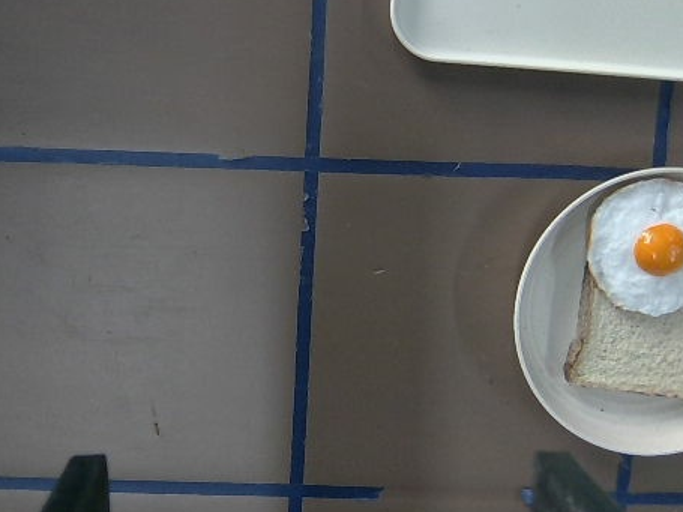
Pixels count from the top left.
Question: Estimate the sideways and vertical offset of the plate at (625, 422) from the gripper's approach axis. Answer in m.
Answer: Go 0.246 meters to the right and 0.123 meters down.

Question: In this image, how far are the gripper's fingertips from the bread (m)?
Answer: 0.423 meters in a straight line.

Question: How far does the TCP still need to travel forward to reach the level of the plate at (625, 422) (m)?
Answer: It's 0.327 meters.

